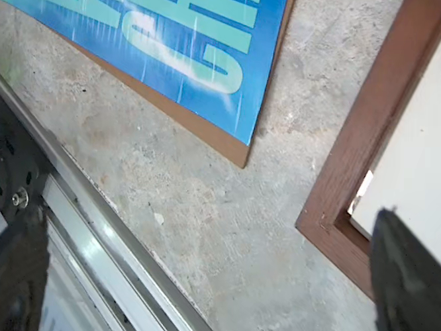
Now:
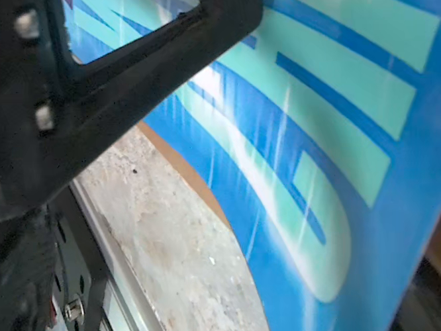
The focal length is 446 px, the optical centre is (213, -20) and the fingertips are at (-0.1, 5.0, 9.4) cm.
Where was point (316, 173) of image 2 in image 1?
[216, 51]
